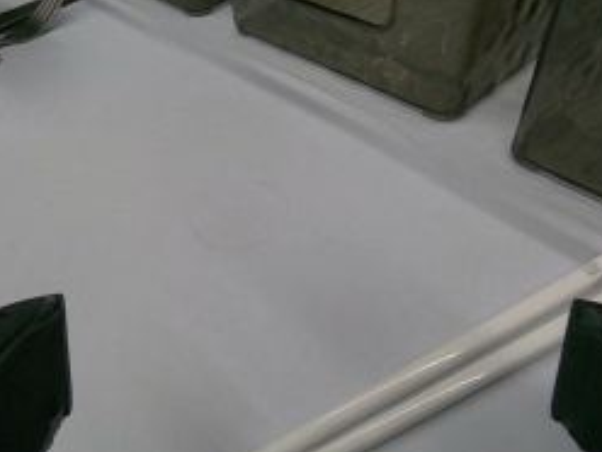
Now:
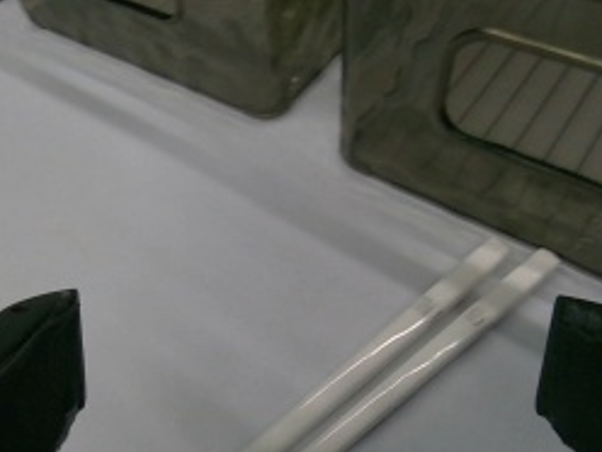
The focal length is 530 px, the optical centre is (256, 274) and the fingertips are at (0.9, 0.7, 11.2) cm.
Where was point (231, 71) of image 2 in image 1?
[420, 77]
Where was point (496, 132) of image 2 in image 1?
out of view
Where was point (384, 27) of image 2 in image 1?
[587, 34]
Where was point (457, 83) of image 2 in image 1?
out of view
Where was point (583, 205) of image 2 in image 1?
out of view
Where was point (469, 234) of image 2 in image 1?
out of view
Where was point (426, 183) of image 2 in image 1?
[592, 179]
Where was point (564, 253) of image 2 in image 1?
out of view
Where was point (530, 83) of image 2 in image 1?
out of view
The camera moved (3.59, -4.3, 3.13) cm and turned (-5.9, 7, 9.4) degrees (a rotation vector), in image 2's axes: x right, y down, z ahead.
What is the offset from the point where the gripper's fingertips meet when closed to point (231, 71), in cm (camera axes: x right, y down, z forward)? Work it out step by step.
Same point in image 1: (420, 77)
Lens distortion: small
With the camera's turn undone = (420, 77) rotated by (5.9, -7, -9.4) degrees = (318, -1)
Shift in x = 318 - 231 = 87 px
Pixels from centre = 318 - 256 = 62 px
Depth = (focal length · move right - pixels from centre · move ahead) / shift = (530 · 3.59 - 62 · 3.13) / 87 = (1902.7 - 194.06) / 87 = 1708.64 / 87 = 19.6 cm
Right of the camera = (x - centre x) · depth / focal length = (231 - 256) · 19.6 / 530 = -0.9 cm
Down from the camera = (y - centre y) · depth / focal length = (71 - 274) · 19.6 / 530 = -7.5 cm
From the fingertips = (right, down, depth) - fingertips = (-0.9, -7.5, 19.6) - (0.9, 0.7, 11.2) = (-1.8, -8.2, 8.4) cm
Between the fingers? no
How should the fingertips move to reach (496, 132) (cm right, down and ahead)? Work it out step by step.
Same point in image 1: out of view, so can't triangulate
Depth ≈ 13.5 cm
Right of the camera = (x - centre x) · depth / focal length = (496 - 256) · 13.5 / 530 = 6.1 cm
Down from the camera = (y - centre y) · depth / focal length = (132 - 274) · 13.5 / 530 = -3.6 cm
From the fingertips = (right, down, depth) - fingertips = (6.1, -3.6, 13.5) - (0.9, 0.7, 11.2) = (5.2, -4.3, 2.3) cm
Between the fingers? no
